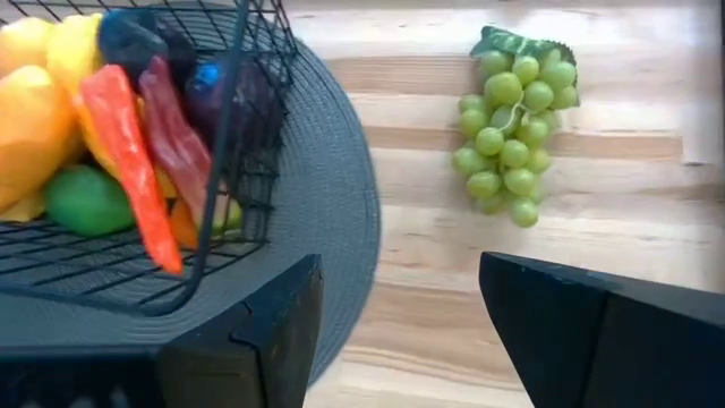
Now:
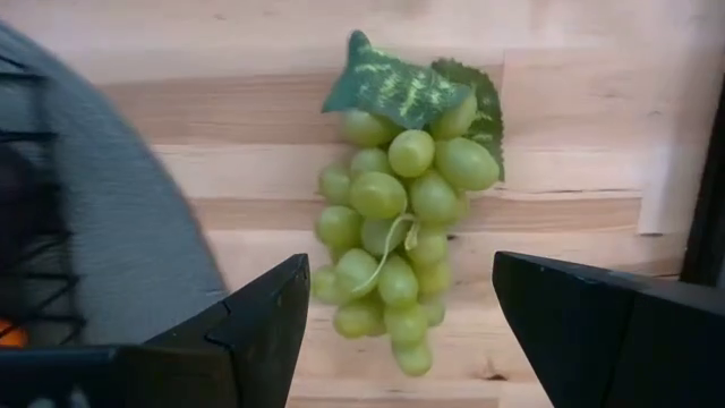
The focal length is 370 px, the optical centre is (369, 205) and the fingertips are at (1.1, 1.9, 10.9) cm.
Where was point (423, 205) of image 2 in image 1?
[533, 97]
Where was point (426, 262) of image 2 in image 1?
[534, 139]
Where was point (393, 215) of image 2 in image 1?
[515, 101]
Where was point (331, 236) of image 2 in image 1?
[471, 122]
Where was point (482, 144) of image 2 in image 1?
[569, 64]
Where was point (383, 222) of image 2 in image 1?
[507, 108]
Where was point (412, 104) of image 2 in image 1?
[524, 48]
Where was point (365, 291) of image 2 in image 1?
[494, 150]
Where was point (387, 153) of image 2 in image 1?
[511, 69]
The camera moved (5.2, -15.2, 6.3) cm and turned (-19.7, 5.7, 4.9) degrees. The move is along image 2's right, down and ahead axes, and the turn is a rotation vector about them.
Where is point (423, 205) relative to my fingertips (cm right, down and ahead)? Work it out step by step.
Same point in image 1: (533, 97)
Lens distortion: small
Corrected for the turn = (533, 97) rotated by (19.7, -5.7, -4.9) degrees = (499, -70)
Disparity in y = -70 - 205 = -275 px
Pixels from centre = -70 - 205 = -275 px
Depth = (focal length * move down - pixels from centre * move ahead) / disparity = (370 * (-15.2) - (-275) * 6.3) / (-275) = (-5624 - (-1732.5)) / (-275) = -3891.5 / (-275) = 14.2 cm
Right of the camera = (x - centre x) * depth / focal length = (423 - 369) * 14.2 / 370 = 2.1 cm
Down from the camera = (y - centre y) * depth / focal length = (205 - 205) * 14.2 / 370 = 0.0 cm
From the fingertips = (right, down, depth) - fingertips = (2.1, 0.0, 14.2) - (1.1, 1.9, 10.9) = (1.0, -1.9, 3.3) cm
If I closed now, would that point be between the fingertips? no
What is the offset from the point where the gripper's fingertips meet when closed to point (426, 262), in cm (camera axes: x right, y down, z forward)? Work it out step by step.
Same point in image 1: (534, 139)
Lens distortion: small
Corrected for the turn = (534, 139) rotated by (19.7, -5.7, -4.9) degrees = (498, -16)
Disparity in y = -16 - 262 = -278 px
Pixels from centre = -16 - 205 = -221 px
Depth = (focal length * move down - pixels from centre * move ahead) / disparity = (370 * (-15.2) - (-221) * 6.3) / (-278) = (-5624 - (-1392.3)) / (-278) = -4231.7 / (-278) = 15.2 cm
Right of the camera = (x - centre x) * depth / focal length = (426 - 369) * 15.2 / 370 = 2.3 cm
Down from the camera = (y - centre y) * depth / focal length = (262 - 205) * 15.2 / 370 = 2.3 cm
From the fingertips = (right, down, depth) - fingertips = (2.3, 2.3, 15.2) - (1.1, 1.9, 10.9) = (1.2, 0.4, 4.3) cm
If I closed now, would that point be between the fingertips? no
